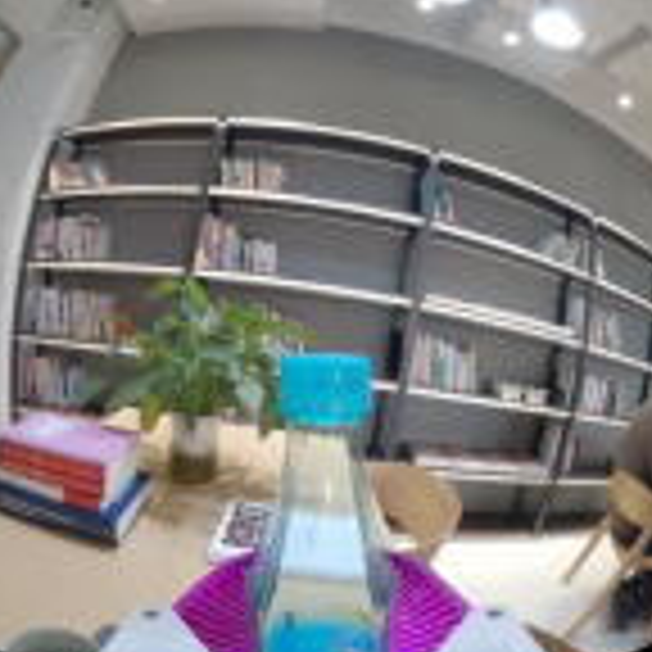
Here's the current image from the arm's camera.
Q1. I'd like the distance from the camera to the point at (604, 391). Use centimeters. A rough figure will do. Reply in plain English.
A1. The camera sees the point at (604, 391) at a depth of 212 centimeters.

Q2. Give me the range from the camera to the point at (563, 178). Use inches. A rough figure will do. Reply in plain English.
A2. From the lens, the point at (563, 178) is about 90 inches away.

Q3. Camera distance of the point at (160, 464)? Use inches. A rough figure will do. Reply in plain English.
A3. In this image, the depth of the point at (160, 464) is roughly 28 inches.

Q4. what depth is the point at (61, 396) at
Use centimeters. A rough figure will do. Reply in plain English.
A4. The point at (61, 396) lies at roughly 188 centimeters from the camera.

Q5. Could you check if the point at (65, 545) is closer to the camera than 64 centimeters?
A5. yes

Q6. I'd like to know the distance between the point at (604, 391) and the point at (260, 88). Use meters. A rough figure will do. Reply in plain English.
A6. The segment joining the point at (604, 391) and the point at (260, 88) has a length of 2.91 meters.

